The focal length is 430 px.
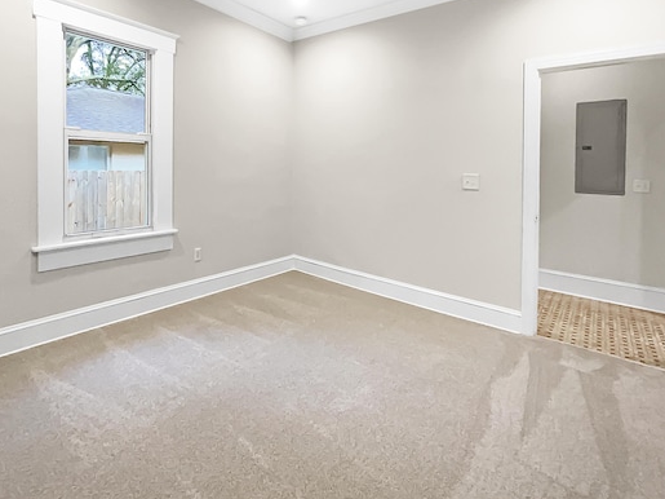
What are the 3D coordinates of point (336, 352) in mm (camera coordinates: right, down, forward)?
(18, 708, 2990)

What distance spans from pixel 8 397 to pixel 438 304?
3.21 meters

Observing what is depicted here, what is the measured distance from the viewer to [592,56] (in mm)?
3023

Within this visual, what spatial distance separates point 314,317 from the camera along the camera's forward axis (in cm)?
366

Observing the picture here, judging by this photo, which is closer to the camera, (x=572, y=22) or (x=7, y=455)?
(x=7, y=455)

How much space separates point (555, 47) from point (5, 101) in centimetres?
379

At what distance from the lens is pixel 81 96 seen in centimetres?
300

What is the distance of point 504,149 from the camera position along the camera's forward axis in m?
3.47

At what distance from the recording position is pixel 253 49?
427 centimetres

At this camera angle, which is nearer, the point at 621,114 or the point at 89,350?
the point at 89,350

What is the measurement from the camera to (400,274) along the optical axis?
4208mm

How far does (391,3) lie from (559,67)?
1653mm

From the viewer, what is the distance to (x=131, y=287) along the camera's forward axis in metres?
3.44

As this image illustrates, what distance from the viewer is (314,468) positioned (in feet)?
5.97

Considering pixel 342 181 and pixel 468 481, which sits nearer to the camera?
pixel 468 481

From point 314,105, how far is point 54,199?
2.80 meters

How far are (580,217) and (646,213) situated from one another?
538mm

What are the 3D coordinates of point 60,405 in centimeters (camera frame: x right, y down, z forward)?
(-143, 82, 218)

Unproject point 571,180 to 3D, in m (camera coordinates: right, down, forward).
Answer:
(2.45, -0.72, 4.54)

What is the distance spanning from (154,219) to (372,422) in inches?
96.4

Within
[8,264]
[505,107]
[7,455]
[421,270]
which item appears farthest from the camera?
[421,270]

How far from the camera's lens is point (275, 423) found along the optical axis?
2.13m

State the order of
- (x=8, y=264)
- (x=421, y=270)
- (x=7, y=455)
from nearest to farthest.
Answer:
(x=7, y=455), (x=8, y=264), (x=421, y=270)
